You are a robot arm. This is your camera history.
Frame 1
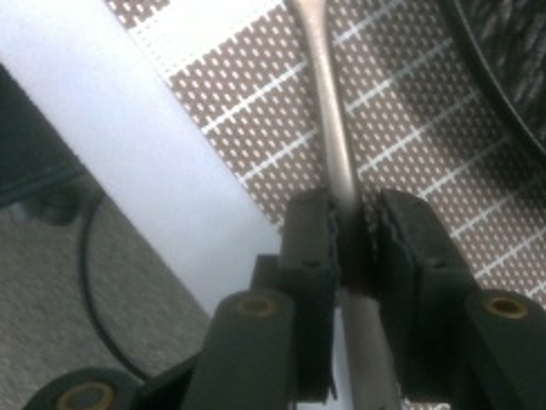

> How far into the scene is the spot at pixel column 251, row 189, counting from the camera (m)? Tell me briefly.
Around 0.105 m.
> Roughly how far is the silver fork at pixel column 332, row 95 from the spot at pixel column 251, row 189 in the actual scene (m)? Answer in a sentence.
The distance is about 0.026 m.
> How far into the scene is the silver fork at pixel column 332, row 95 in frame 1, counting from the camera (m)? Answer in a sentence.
It's 0.097 m away.
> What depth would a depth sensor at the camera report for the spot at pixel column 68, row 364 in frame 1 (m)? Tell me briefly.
0.719 m from the camera.
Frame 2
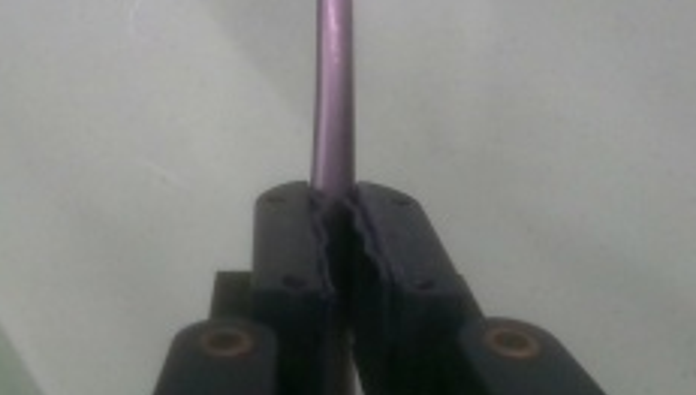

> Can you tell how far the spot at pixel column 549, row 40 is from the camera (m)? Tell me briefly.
About 0.139 m from the camera.
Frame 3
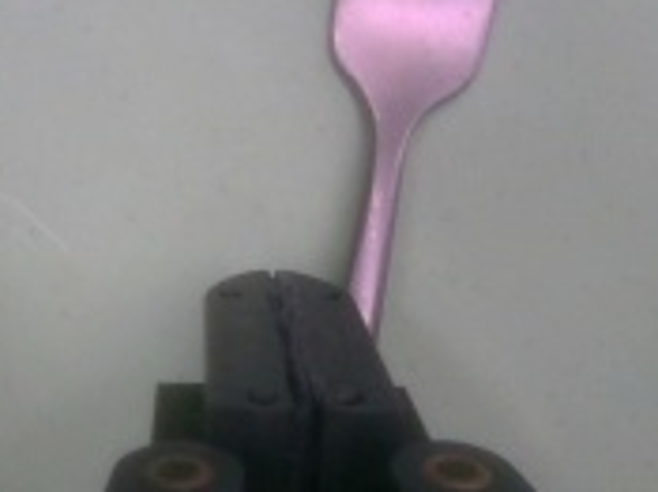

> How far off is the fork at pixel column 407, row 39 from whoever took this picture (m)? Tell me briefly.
Approximately 0.127 m.
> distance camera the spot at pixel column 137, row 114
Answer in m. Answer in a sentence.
That's 0.120 m.
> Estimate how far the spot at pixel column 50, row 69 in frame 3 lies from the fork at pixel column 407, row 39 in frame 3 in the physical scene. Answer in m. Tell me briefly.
roughly 0.054 m
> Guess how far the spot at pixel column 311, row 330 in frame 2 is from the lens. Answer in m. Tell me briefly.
Close to 0.074 m.
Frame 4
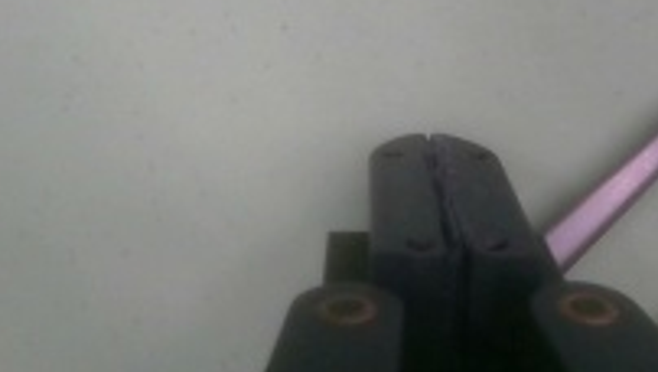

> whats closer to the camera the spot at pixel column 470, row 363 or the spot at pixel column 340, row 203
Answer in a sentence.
The spot at pixel column 470, row 363 is closer to the camera.
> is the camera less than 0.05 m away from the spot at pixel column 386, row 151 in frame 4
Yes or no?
no
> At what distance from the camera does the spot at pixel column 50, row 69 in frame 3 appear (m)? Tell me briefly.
Roughly 0.119 m.
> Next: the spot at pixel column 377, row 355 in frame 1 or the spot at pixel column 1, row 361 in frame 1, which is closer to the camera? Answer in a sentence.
The spot at pixel column 377, row 355 in frame 1 is the nearer one.
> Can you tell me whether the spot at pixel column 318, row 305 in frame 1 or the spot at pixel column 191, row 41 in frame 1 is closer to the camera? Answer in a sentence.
The spot at pixel column 318, row 305 in frame 1 is closest.
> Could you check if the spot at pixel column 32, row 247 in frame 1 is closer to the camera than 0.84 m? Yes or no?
yes
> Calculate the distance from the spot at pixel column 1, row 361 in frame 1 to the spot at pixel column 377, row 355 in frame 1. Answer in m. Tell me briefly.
Just about 0.762 m.
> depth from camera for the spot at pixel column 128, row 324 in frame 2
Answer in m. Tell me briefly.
Maybe 0.147 m.
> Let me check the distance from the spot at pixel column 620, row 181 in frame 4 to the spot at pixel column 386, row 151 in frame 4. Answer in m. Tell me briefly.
Around 0.038 m.
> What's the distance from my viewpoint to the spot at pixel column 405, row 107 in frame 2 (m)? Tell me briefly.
Looks like 0.142 m.
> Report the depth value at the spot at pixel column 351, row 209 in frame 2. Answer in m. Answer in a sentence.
I'd say 0.089 m.
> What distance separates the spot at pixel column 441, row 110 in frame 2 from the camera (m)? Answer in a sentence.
The depth is 0.141 m.
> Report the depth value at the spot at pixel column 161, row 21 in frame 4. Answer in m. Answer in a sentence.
I'd say 0.113 m.
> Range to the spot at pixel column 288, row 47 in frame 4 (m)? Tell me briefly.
About 0.113 m from the camera.
